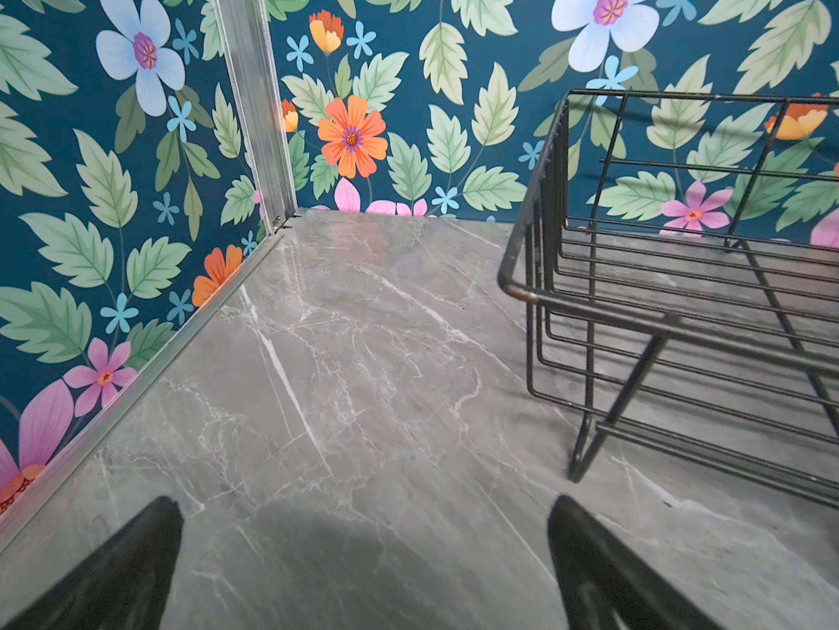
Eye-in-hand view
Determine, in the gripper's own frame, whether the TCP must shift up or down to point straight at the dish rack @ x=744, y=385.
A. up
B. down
B.
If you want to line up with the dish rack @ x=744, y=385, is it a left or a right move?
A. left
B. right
B.
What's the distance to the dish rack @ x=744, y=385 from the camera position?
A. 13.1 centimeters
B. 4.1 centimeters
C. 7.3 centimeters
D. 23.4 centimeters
D.
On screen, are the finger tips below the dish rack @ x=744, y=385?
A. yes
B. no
A.
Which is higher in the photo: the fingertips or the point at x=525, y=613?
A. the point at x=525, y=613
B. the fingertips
B.
